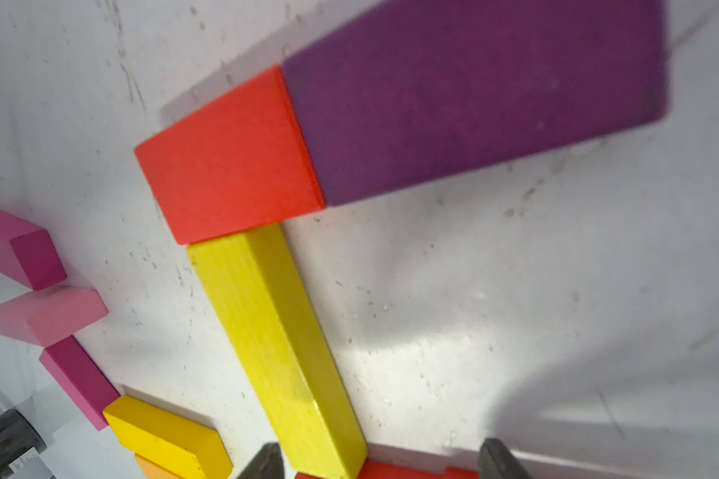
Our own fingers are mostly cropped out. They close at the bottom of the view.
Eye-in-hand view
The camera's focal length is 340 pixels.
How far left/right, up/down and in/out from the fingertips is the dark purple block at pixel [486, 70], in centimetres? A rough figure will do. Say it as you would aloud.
Right two centimetres; up nine centimetres; back zero centimetres.

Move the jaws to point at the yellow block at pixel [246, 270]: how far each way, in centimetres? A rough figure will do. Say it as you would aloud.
Left four centimetres; up four centimetres.

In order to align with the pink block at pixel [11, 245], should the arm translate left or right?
Left.

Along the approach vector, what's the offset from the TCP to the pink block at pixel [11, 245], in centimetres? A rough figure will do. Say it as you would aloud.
Nine centimetres.

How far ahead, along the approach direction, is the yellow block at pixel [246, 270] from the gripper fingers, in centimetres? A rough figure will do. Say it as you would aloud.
Two centimetres.

